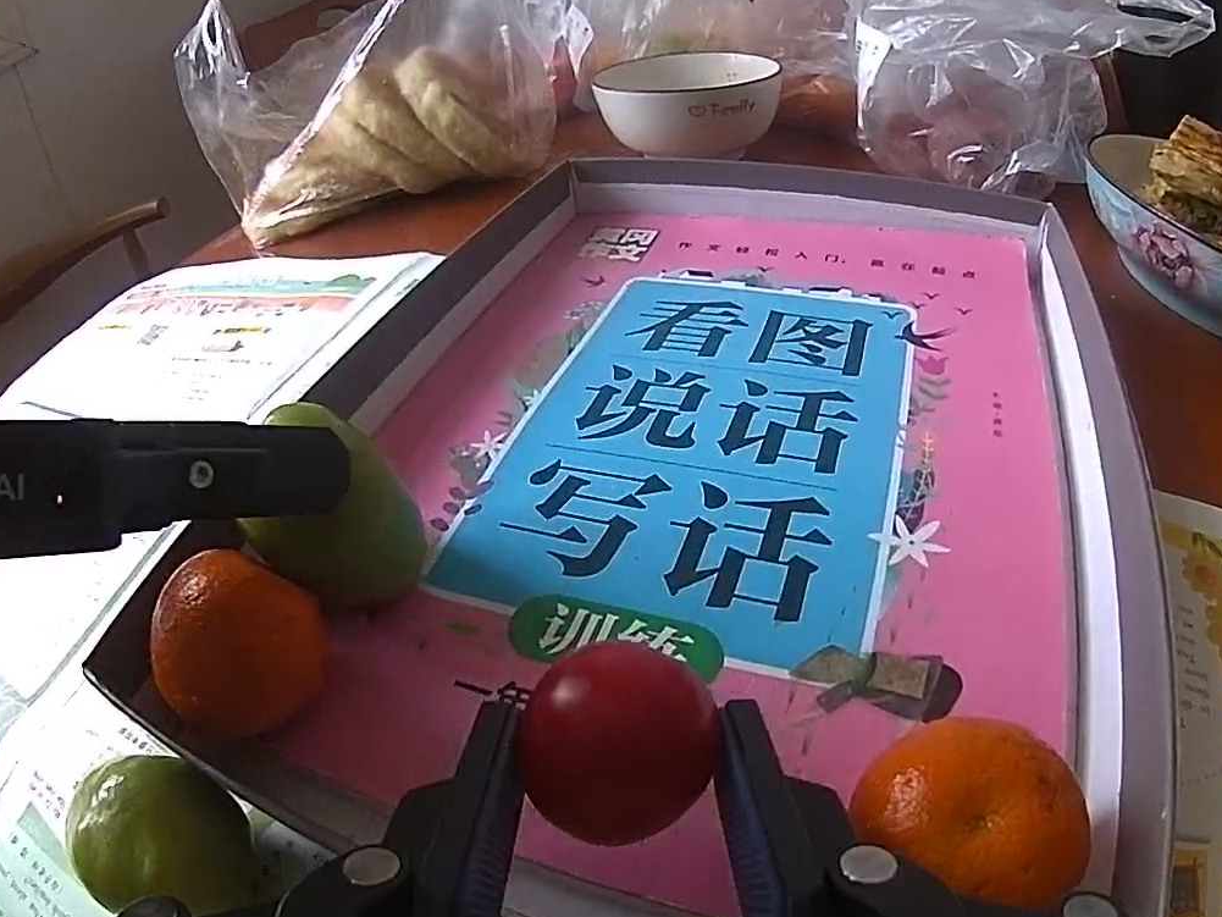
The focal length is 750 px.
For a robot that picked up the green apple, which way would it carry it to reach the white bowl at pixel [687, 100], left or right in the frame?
right
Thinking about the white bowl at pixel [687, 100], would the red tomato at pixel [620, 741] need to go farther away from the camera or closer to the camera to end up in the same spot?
farther
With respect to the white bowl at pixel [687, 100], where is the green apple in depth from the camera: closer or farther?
closer
